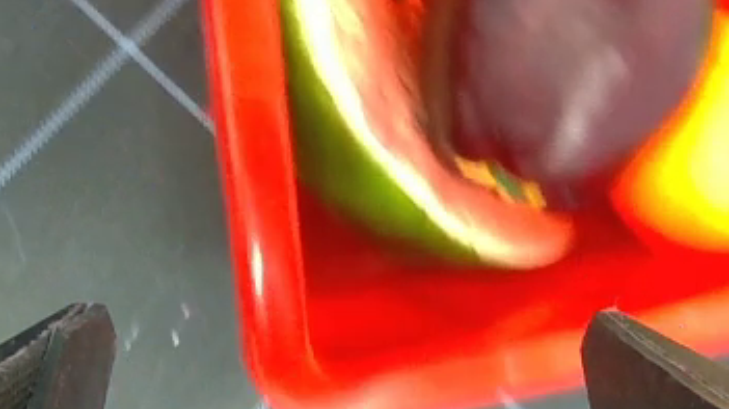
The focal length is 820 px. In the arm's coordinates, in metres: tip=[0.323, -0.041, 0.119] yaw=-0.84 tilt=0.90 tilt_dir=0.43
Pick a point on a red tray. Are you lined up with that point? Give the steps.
Red tray: at (366, 337)
Where the gripper would land if it went straight down: (306, 315)
Error right in the image: about 0.025 m
Error up in the image: about -0.010 m
Image right, in the arm's axes = (cos(yaw), sin(yaw)) = (cos(-0.84), sin(-0.84)) = (0.667, -0.745)
Image up, in the arm's axes = (-sin(yaw), cos(yaw)) = (0.745, 0.667)
Move = error right * image right + error up * image up = 0.025 * (0.667, -0.745) + (-0.010) * (0.745, 0.667) = (0.009, -0.025) m
New position = tip + move = (0.323, -0.041) + (0.009, -0.025) = (0.332, -0.066) m
Distance to move = sqrt(0.009^2 + (-0.025)^2) = 0.027 m
Lined up (within 0.02 m)? 0.027 >= 0.02, so no
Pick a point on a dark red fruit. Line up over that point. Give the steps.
Dark red fruit: at (574, 5)
Where the gripper would land if it went straight down: (306, 315)
Error right in the image: about 0.061 m
Error up in the image: about 0.069 m
Image right, in the arm's axes = (cos(yaw), sin(yaw)) = (cos(-0.84), sin(-0.84)) = (0.667, -0.745)
Image up, in the arm's axes = (-sin(yaw), cos(yaw)) = (0.745, 0.667)
Move = error right * image right + error up * image up = 0.061 * (0.667, -0.745) + 0.069 * (0.745, 0.667) = (0.092, 0.001) m
New position = tip + move = (0.323, -0.041) + (0.092, 0.001) = (0.415, -0.040) m
Distance to move = sqrt(0.092^2 + 0.001^2) = 0.092 m
Already lined up (within 0.02 m)? 0.092 >= 0.02, so no
